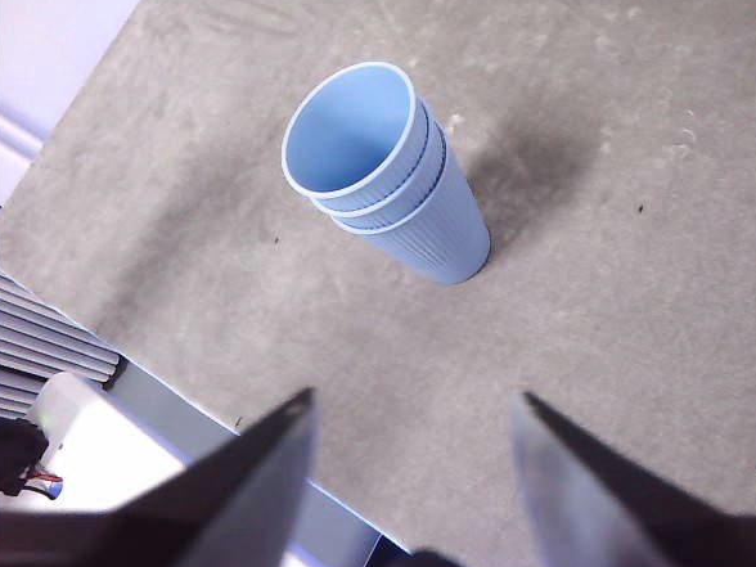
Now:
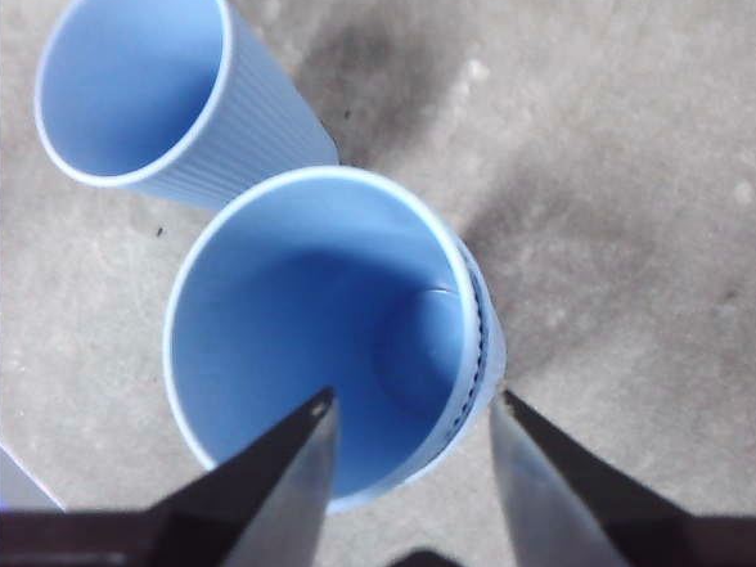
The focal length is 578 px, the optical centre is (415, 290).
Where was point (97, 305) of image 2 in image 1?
[236, 289]
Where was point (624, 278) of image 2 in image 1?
[545, 205]
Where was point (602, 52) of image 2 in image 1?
[524, 96]
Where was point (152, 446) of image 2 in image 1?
[269, 362]
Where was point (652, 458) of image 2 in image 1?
[568, 295]
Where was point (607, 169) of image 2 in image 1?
[531, 152]
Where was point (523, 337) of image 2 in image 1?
[491, 248]
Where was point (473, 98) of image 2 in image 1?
[456, 133]
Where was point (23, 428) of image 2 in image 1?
[186, 372]
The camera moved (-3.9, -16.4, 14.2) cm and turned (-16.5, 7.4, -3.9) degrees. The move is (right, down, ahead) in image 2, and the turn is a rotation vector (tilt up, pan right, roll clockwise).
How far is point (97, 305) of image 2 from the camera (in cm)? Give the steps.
Same point in image 1: (236, 289)
Lens distortion: small
With the camera's turn undone = (236, 289) rotated by (16.5, -7.4, 3.9) degrees = (145, 96)
Parallax in y = 96 - 305 = -209 px
Pixels from centre = 96 - 290 = -194 px
Depth = (focal length * move down - pixels from centre * move ahead) / parallax = (578 * (-16.4) - (-194) * 14.2) / (-209) = (-9479.2 - (-2754.8)) / (-209) = -6724.4 / (-209) = 32.2 cm
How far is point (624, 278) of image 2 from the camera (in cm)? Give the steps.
Same point in image 1: (545, 205)
Lens distortion: small
With the camera's turn undone = (545, 205) rotated by (16.5, -7.4, 3.9) degrees = (487, 34)
Parallax in y = 34 - 278 = -244 px
Pixels from centre = 34 - 290 = -256 px
Depth = (focal length * move down - pixels from centre * move ahead) / parallax = (578 * (-16.4) - (-256) * 14.2) / (-244) = (-9479.2 - (-3635.2)) / (-244) = -5844 / (-244) = 24.0 cm
